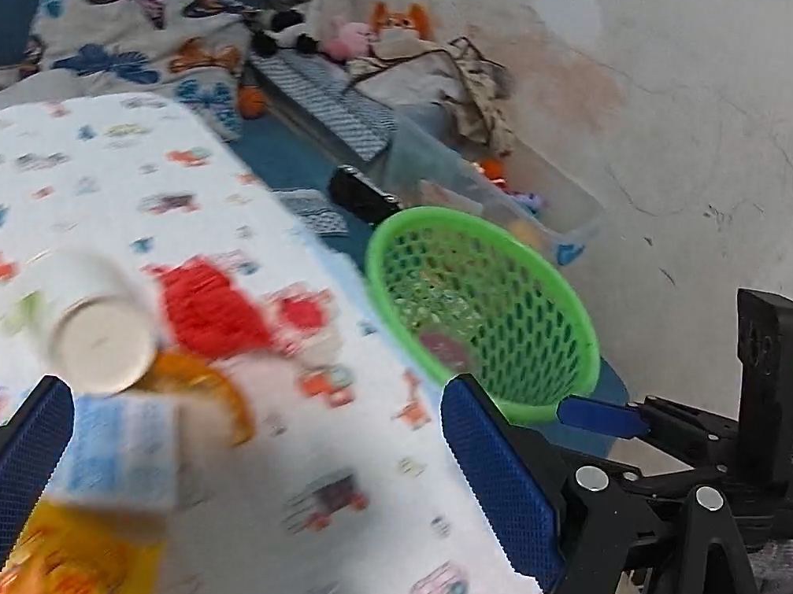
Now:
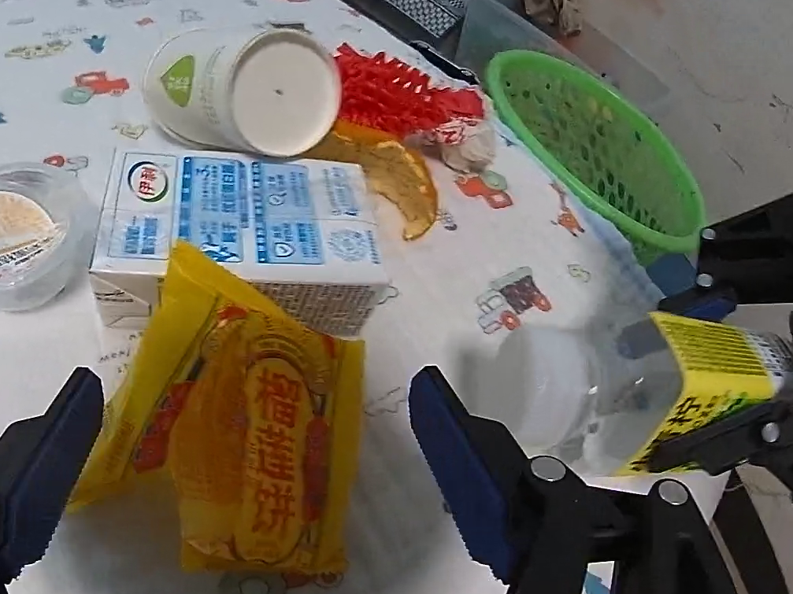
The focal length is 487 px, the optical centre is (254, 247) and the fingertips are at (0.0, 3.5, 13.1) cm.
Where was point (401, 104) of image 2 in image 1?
[235, 326]
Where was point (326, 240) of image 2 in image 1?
[127, 474]
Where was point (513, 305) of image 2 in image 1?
[326, 506]
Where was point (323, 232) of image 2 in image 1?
[125, 467]
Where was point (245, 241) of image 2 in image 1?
[63, 469]
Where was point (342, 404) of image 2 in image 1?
out of view
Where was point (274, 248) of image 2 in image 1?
[83, 478]
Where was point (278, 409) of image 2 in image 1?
out of view
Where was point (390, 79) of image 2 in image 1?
[226, 306]
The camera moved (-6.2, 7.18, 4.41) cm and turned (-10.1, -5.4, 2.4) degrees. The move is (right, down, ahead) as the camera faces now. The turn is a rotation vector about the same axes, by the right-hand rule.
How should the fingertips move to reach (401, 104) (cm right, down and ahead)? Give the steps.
Match in image 1: (235, 326)
Lens distortion: too large to triangulate
Estimated depth ≈ 24.3 cm
Right of the camera ≈ 7.8 cm
Down from the camera ≈ -7.7 cm
From the fingertips = (right, down, depth) - fingertips = (7.8, -7.7, 24.3) - (0.0, 3.5, 13.1) = (7.8, -11.2, 11.2) cm
Would the fingertips close on that exact spot? no
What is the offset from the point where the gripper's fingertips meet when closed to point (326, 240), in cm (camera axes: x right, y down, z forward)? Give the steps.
Match in image 1: (127, 474)
Lens distortion: too large to triangulate
Estimated depth ≈ 17.8 cm
Right of the camera = (x - centre x) · depth / focal length = (326 - 254) · 17.8 / 487 = 2.6 cm
Down from the camera = (y - centre y) · depth / focal length = (240 - 247) · 17.8 / 487 = -0.3 cm
From the fingertips = (right, down, depth) - fingertips = (2.6, -0.3, 17.8) - (0.0, 3.5, 13.1) = (2.6, -3.8, 4.7) cm
Would the fingertips close on that exact spot? no
